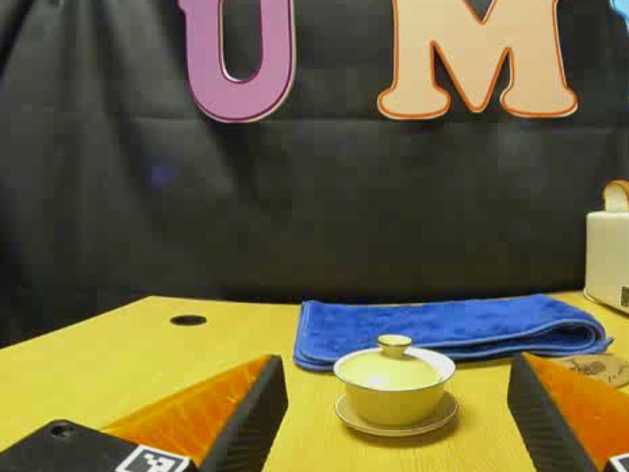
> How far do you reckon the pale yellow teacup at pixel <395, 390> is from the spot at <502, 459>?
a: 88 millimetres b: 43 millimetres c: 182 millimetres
a
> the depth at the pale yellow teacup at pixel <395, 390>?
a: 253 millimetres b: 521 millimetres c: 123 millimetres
a
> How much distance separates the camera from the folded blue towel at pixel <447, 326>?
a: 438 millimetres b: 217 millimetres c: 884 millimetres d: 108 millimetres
a
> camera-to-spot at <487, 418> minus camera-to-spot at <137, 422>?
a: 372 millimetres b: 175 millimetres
b
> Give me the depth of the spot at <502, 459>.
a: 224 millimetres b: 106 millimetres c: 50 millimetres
a
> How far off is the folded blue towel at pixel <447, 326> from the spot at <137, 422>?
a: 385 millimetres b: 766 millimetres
a
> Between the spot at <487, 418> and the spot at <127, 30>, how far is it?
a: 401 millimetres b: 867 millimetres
b
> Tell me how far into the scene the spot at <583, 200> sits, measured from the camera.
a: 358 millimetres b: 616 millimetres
b
